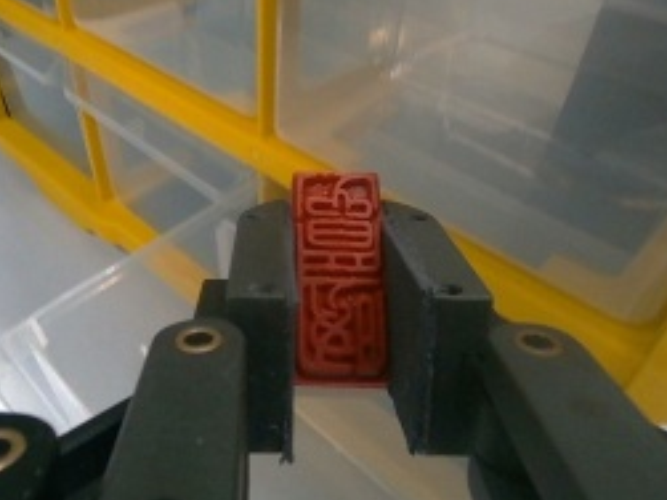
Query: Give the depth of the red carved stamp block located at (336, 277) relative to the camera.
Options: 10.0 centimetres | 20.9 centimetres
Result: 10.0 centimetres
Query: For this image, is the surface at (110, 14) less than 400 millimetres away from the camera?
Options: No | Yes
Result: Yes
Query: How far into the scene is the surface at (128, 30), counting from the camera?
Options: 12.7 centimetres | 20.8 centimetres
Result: 20.8 centimetres
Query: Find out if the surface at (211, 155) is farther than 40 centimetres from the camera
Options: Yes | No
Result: No
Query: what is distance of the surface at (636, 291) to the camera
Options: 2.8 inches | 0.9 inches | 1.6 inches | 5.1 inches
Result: 5.1 inches
